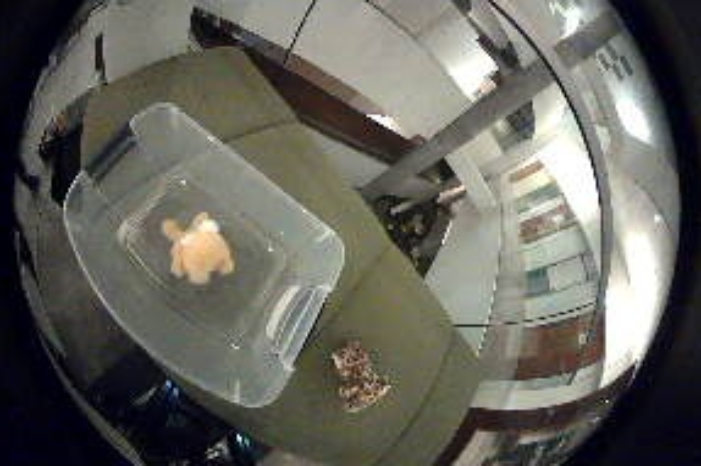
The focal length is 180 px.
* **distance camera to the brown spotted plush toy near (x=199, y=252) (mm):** 244
